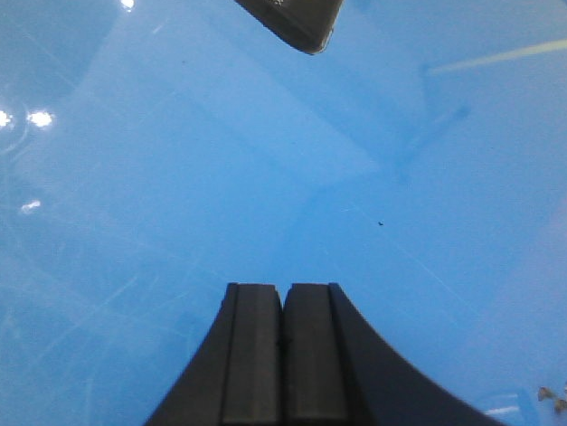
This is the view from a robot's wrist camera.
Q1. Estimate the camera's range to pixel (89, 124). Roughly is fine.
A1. roughly 20 centimetres

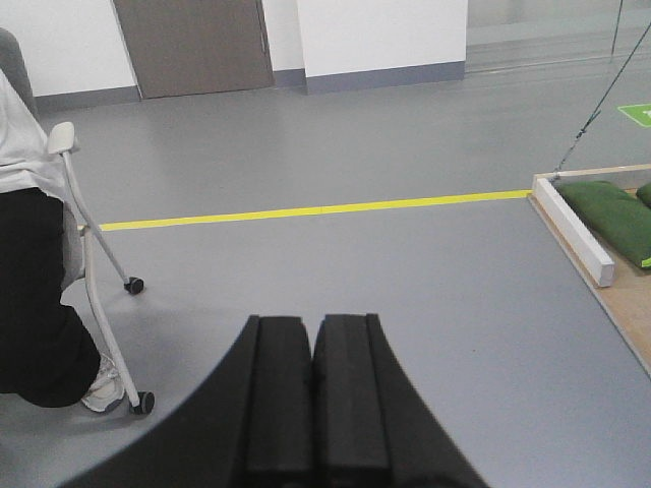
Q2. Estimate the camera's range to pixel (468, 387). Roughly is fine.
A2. roughly 117 centimetres

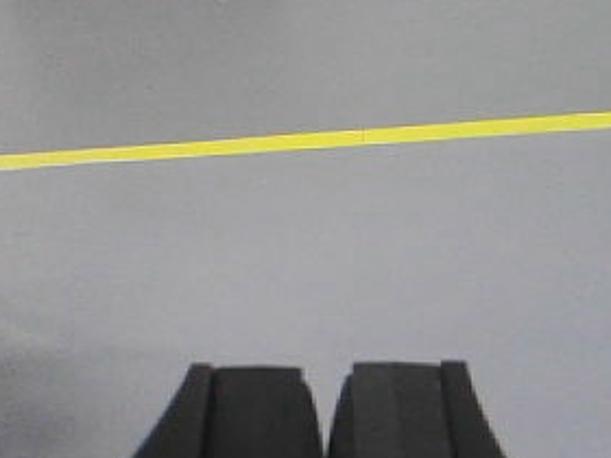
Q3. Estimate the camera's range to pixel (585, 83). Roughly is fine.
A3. roughly 197 centimetres

